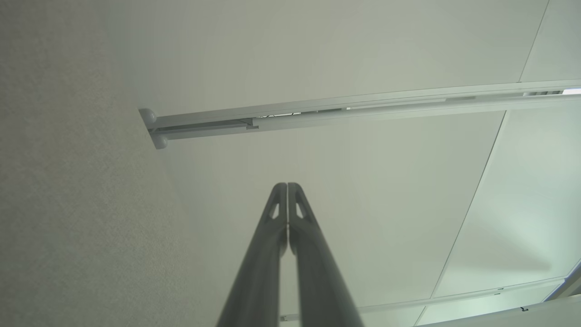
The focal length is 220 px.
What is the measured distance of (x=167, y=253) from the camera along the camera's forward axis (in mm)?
317

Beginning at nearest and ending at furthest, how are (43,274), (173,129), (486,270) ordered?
(43,274)
(173,129)
(486,270)

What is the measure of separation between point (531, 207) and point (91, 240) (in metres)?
1.442

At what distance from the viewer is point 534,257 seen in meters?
1.148

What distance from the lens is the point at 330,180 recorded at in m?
0.751

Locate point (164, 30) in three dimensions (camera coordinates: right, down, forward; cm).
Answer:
(-27.3, -31.4, 47.8)

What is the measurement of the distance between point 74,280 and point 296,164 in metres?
0.584

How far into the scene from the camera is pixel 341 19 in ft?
1.662

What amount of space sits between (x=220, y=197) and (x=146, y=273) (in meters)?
0.484

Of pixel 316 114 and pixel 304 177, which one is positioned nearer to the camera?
pixel 316 114

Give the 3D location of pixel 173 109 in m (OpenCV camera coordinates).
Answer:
(-0.300, -0.165, 0.572)

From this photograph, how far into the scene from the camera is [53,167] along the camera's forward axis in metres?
0.161

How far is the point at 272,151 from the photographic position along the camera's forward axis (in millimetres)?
674

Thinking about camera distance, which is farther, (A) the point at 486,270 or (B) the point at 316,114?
(A) the point at 486,270

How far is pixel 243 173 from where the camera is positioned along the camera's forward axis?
70.3 centimetres

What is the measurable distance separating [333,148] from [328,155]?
27 millimetres

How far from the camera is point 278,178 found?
72.2 cm

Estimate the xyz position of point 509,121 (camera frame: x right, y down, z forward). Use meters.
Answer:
(0.720, -0.169, 0.699)

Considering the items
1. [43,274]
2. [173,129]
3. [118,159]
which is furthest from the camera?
[173,129]

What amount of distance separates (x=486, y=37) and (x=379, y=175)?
46.9 cm

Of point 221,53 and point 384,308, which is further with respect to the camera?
point 384,308

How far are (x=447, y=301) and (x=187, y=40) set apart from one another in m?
1.724

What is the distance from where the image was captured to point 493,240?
1.019m
